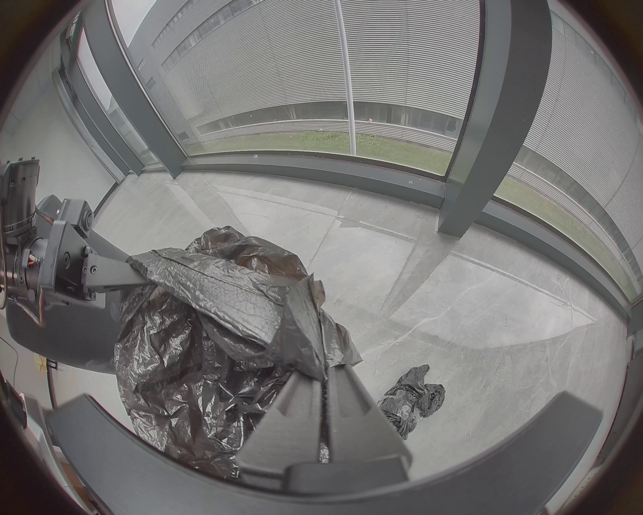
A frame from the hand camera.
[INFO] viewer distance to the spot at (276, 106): 42 cm
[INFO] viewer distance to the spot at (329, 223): 43 cm
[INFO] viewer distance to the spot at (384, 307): 31 cm
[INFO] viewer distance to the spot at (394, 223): 39 cm
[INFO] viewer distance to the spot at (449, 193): 32 cm
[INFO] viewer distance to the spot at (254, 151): 62 cm
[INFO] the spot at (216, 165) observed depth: 69 cm
